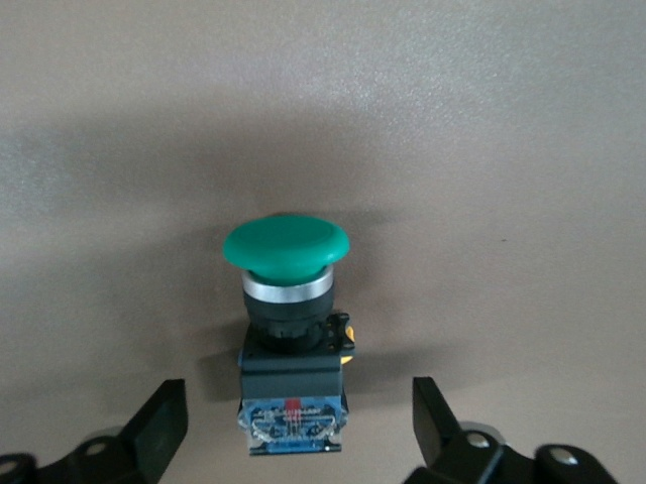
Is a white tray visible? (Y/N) N.
How far is pixel (235, 219) from where the picture was taken? (in inches) A rough figure will do. Write numbers in words. Five inches.
In three-dimensional space, how far apart are pixel (51, 128) and pixel (392, 377)? (in inches) A rough figure will do. Write numbers in words. Six inches.
Along the viewing direction, how far away is the button? (in inches) A rough figure will do. Write numbers in words. If something is missing from the image, reply 'missing'. Five inches.
